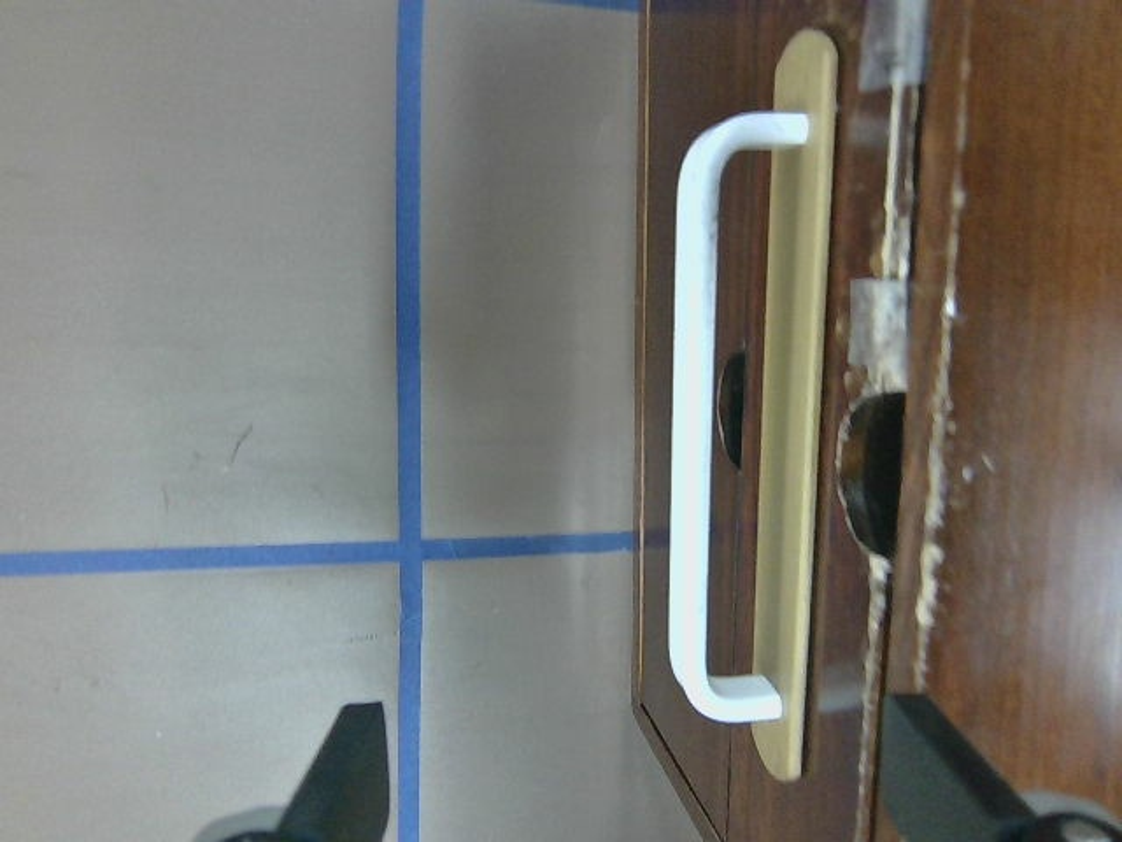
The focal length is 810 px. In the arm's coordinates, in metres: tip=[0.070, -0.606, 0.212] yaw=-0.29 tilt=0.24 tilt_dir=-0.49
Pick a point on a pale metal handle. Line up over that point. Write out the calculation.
Pale metal handle: at (768, 693)
Where the gripper would land: (485, 476)
Gap right in the image ≈ 0.061 m
Gap up in the image ≈ -0.033 m
Image right, in the arm's axes = (cos(yaw), sin(yaw)) = (cos(-0.29), sin(-0.29)) = (0.958, -0.286)
Image up, in the arm's axes = (-sin(yaw), cos(yaw)) = (0.286, 0.958)
Move = gap right × image right + gap up × image up = 0.061 × (0.958, -0.286) + (-0.033) × (0.286, 0.958) = (0.049, -0.049) m
Target = tip + move = (0.070, -0.606) + (0.049, -0.049) = (0.119, -0.655) m
Length of the move = √(0.049² + (-0.049)²) = 0.069 m
Lined up to begin with (within 0.02 m)? 0.069 ≥ 0.02, so no
